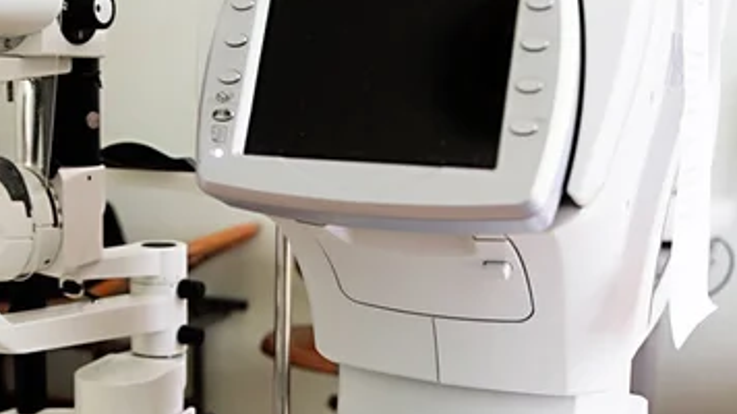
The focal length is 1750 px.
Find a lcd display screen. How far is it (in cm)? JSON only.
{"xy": [386, 65], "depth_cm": 91.2}
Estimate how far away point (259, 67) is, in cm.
94.4
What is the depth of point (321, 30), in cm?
93.3
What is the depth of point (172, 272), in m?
1.254
